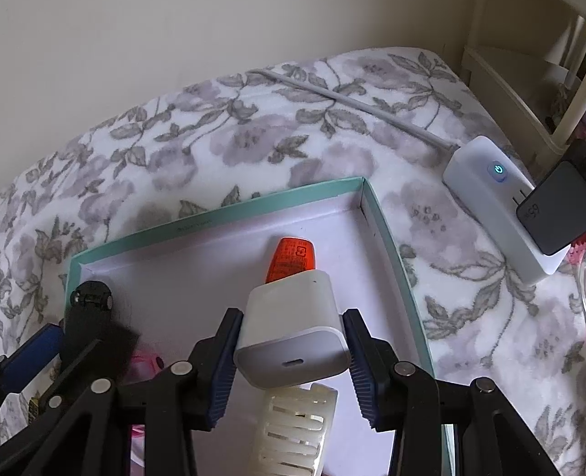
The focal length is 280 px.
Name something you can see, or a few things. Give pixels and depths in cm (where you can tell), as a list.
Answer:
- white power strip [498,204]: 15.2 cm
- orange-capped tube [291,260]: 15.8 cm
- cream plastic clip [291,440]: 9.4 cm
- teal-rimmed box lid [220,220]: 17.8 cm
- white charger [291,331]: 9.2 cm
- dark adapter [559,206]

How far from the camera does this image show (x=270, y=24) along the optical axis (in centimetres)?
26.0

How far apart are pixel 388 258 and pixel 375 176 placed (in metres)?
0.073

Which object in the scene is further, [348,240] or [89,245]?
[89,245]

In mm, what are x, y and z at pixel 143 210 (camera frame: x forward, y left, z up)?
(214, 127, 23)

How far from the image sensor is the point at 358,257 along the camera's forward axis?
0.174 m

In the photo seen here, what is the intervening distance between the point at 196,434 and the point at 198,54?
0.375 metres

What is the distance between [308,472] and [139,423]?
0.237 feet

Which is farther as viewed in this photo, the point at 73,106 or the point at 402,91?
the point at 73,106

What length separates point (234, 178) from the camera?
0.216m

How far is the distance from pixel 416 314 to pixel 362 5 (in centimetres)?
34.4

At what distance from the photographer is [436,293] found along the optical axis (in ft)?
0.524

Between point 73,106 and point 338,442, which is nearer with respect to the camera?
point 338,442

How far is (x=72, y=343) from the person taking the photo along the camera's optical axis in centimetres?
13.7

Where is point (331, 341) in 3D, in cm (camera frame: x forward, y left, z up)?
(9.1, -1.3, -3.5)

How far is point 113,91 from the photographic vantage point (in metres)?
0.274

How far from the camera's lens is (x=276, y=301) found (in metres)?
0.112

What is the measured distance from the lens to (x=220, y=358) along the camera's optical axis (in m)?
0.084
